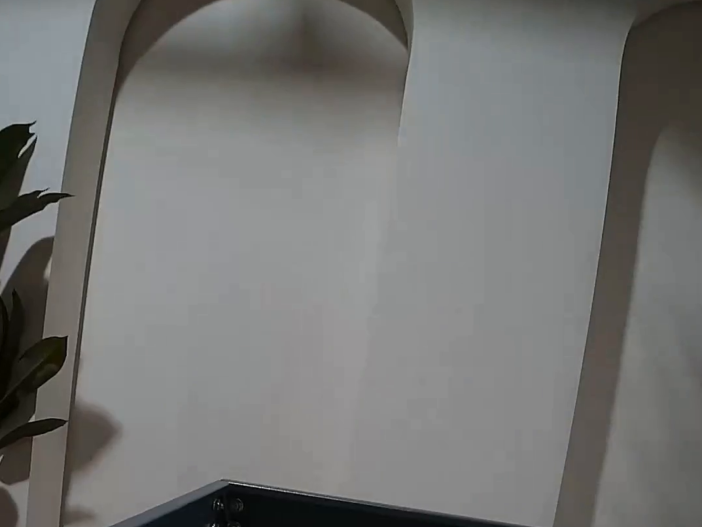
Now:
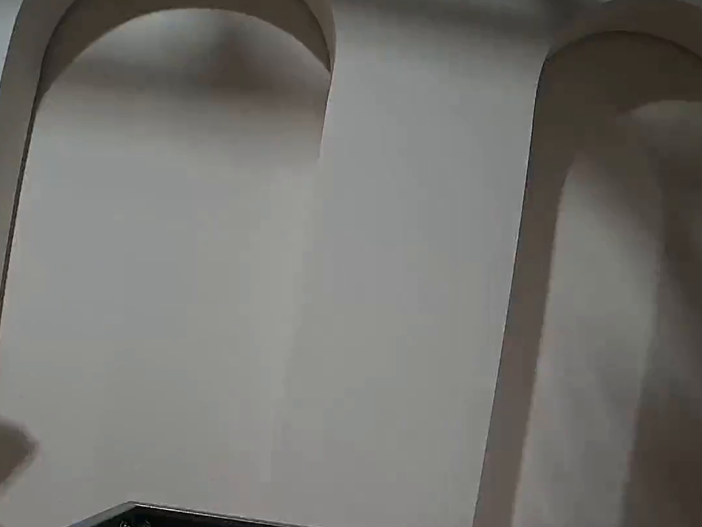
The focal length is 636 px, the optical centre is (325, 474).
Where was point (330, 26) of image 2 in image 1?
[407, 5]
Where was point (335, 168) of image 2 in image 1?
[415, 147]
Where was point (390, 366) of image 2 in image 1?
[472, 348]
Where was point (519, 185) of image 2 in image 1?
[606, 160]
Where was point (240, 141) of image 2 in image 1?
[318, 124]
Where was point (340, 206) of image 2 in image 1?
[420, 186]
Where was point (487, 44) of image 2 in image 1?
[569, 17]
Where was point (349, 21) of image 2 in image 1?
out of view
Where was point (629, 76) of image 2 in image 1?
out of view
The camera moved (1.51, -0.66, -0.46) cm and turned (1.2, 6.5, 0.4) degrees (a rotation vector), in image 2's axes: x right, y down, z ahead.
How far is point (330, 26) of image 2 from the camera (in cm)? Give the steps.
Same point in image 1: (407, 5)
Lens distortion: too large to triangulate
Depth by eye ≈ 149.1 cm
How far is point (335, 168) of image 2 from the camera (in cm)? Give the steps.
Same point in image 1: (415, 147)
Lens distortion: too large to triangulate
Depth by eye ≈ 144.7 cm
